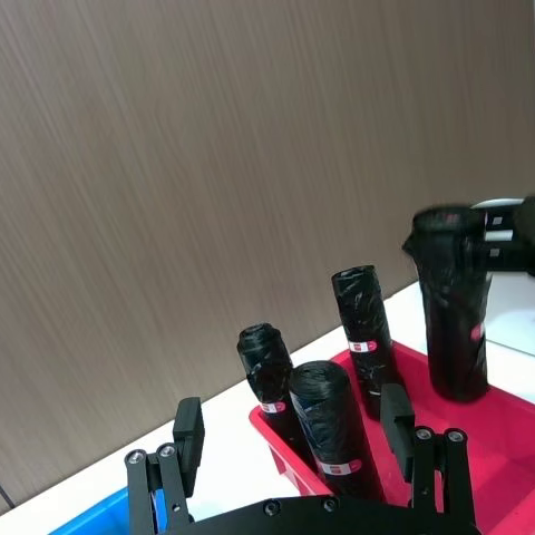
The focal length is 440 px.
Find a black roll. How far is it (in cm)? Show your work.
Position in the image: (320, 385)
Opposite edges: (308, 443), (362, 425)
Span in pixels = √((362 - 308)² + (443 - 425)²) = 57 px
Real span ≈ 4.1 cm
Depth = focal length · real span / span in pixels = 440 · 4.1 / 57 = 31.6 cm
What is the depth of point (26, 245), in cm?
47.4
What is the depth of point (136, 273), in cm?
53.3
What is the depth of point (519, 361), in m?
0.495
